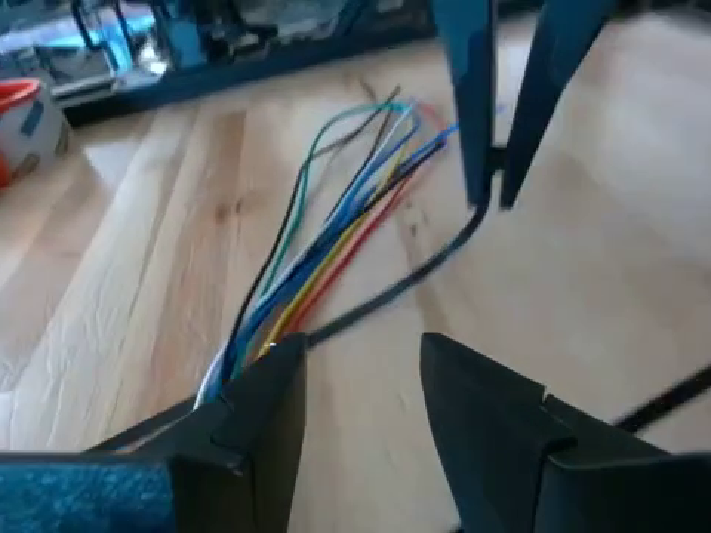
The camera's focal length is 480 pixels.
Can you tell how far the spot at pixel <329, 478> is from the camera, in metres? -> 0.138
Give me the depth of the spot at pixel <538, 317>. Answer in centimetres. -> 17.2
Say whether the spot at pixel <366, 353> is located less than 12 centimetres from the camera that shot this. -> No
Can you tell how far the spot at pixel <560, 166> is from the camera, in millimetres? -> 245
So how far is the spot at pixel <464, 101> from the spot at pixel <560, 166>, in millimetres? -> 120
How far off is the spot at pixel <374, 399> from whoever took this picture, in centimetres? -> 15.7
